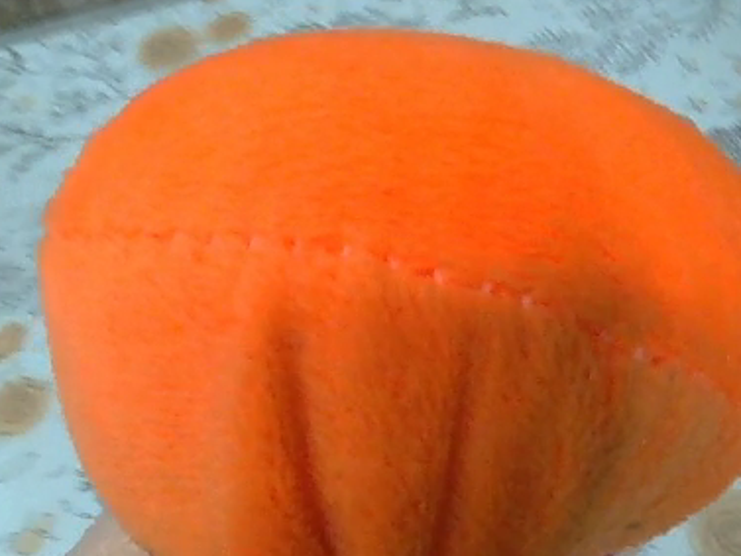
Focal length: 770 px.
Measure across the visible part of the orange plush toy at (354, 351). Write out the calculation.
Actual span ≈ 6.0 cm
Opposite edges: (114, 521), (683, 120)
Span in the image = √((683 - 114)² + (521 - 120)²) = 696 px
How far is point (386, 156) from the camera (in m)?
0.058
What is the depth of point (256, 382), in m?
0.054
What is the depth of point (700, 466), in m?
0.068
